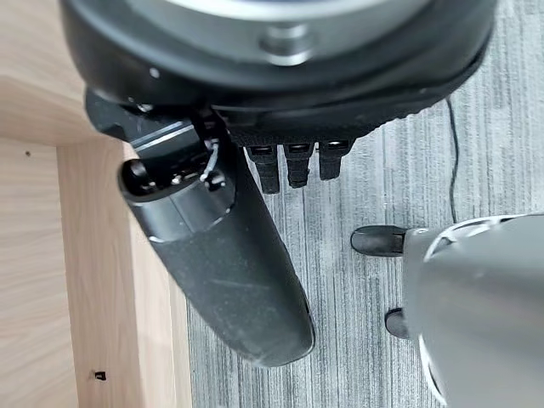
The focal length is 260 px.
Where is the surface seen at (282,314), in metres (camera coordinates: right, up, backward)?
(0.004, -0.032, -0.082)

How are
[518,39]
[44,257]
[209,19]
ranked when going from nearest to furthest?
[209,19] → [518,39] → [44,257]

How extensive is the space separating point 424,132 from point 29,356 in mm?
1001

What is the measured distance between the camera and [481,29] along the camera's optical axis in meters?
0.048

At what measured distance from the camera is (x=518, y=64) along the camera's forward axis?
500 mm

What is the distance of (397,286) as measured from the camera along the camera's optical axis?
1.883 ft

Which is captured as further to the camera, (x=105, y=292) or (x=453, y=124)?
(x=105, y=292)

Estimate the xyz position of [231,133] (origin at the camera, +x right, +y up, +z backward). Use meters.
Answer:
(-0.010, 0.021, -0.067)

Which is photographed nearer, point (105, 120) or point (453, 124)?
point (105, 120)

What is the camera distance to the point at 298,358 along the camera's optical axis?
91 mm

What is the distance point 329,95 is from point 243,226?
0.123ft

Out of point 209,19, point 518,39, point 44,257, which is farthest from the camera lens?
point 44,257

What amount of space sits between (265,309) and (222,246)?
0.026 metres

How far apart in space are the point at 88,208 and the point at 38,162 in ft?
0.482

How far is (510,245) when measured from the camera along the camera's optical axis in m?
0.206

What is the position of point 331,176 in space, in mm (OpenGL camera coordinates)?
(34, 20, -144)

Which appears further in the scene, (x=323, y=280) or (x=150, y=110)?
(x=323, y=280)

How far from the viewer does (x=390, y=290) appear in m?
0.578

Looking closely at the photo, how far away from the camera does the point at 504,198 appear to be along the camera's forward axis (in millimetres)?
514

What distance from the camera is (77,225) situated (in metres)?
0.667

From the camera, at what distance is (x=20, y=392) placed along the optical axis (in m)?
0.563

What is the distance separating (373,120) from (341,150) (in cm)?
4.3

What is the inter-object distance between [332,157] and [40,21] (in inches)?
14.35
